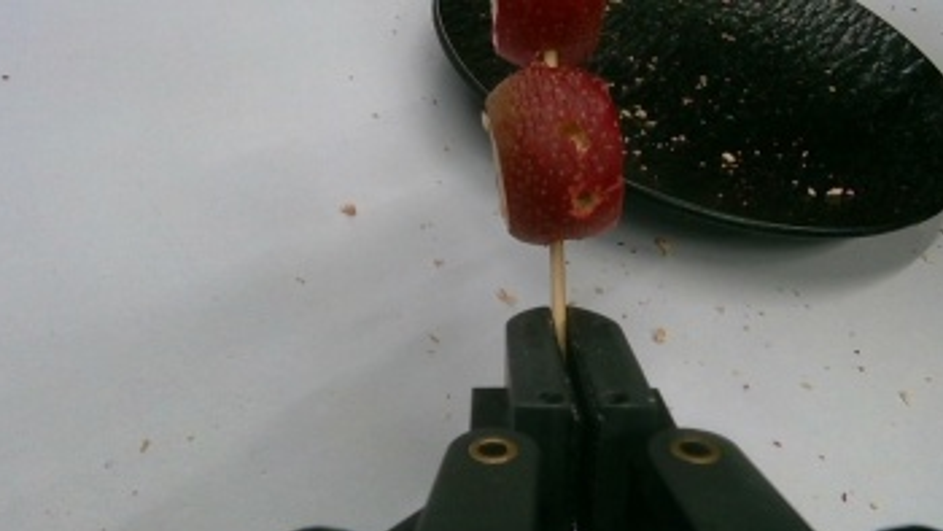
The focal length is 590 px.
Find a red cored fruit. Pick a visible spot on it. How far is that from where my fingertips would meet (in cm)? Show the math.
Where the fingertips would meet: pixel (546, 362), depth ≈ 11.4 cm
Red cored fruit: pixel (548, 109), depth ≈ 7.8 cm
Ahead = object depth − fingertip depth = 7.8 − 11.4 = -3.6 cm
Right of the fingertips ≈ -0.3 cm
Down from the fingertips ≈ -3.6 cm
Straight-line distance = √(ahead² + right² + down²) = √((-3.6)² + (-0.3)² + (-3.6)²) = 5.1 cm
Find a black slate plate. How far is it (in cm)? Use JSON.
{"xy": [798, 136], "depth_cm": 22.0}
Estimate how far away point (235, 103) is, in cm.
19.6
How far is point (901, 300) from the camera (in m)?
0.189
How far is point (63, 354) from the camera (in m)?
0.135
